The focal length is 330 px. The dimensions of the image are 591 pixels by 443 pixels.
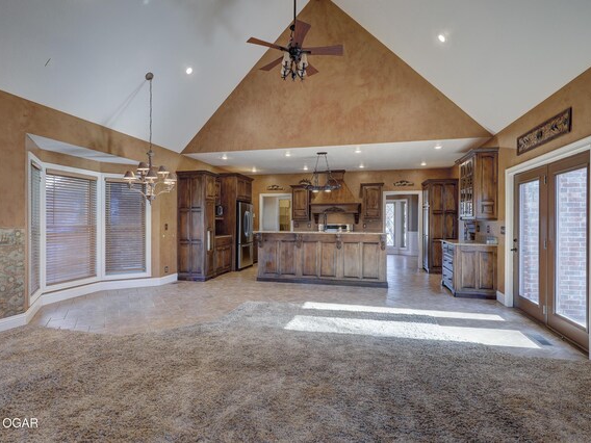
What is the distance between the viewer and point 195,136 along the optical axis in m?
7.14

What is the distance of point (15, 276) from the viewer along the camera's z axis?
4066 millimetres

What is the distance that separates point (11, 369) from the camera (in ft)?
9.63

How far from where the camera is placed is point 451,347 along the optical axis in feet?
11.3

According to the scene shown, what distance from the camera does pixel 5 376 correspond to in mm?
2800

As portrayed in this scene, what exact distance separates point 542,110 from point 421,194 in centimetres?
523

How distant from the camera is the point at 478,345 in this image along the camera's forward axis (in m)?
3.51

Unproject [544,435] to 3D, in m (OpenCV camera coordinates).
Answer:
(1.55, 1.33, 2.05)

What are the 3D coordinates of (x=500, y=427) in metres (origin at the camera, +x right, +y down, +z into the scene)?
(1.32, 1.33, 2.11)

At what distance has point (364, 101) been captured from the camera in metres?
6.12

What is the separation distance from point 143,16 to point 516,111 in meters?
5.27

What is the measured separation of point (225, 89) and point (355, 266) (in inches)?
174

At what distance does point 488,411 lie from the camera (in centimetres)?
230

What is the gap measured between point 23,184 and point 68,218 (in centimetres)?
175

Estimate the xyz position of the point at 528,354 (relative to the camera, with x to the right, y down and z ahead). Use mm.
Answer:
(2357, 1344, 3327)

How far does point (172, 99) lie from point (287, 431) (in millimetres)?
5551

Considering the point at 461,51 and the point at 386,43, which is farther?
the point at 386,43

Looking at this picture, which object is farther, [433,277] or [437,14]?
[433,277]

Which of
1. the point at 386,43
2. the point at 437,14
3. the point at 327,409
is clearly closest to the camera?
the point at 327,409

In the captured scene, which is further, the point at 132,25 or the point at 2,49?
the point at 132,25

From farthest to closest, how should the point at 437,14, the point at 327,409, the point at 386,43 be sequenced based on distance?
the point at 386,43, the point at 437,14, the point at 327,409

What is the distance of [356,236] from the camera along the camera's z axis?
21.9 ft

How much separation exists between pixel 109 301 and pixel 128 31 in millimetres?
4118
